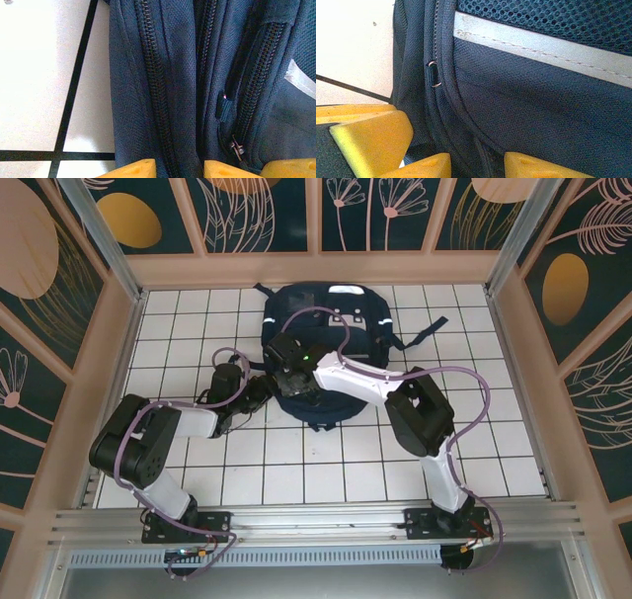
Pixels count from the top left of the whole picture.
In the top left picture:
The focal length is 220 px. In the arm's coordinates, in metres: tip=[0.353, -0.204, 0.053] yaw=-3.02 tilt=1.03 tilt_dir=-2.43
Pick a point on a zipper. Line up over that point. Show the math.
Zipper: at (152, 65)
Where the gripper would land: (114, 155)
Error right in the picture ~ -0.009 m, ignoring height (the point only appears right of the landing spot because of the viewpoint)
Error up in the picture ~ 0.043 m
Picture right, in the arm's axes = (cos(yaw), sin(yaw)) = (cos(-3.02), sin(-3.02)) = (-0.993, -0.121)
Picture up, in the arm's axes = (-sin(yaw), cos(yaw)) = (0.121, -0.993)
Move = error right * picture right + error up * picture up = -0.009 * (-0.993, -0.121) + 0.043 * (0.121, -0.993) = (0.014, -0.042) m
Target = tip + move = (0.353, -0.204) + (0.014, -0.042) = (0.367, -0.246) m
Length of the move = sqrt(0.014**2 + (-0.042)**2) = 0.044 m
Lined up before the move (within 0.02 m)? 0.044 >= 0.02, so no
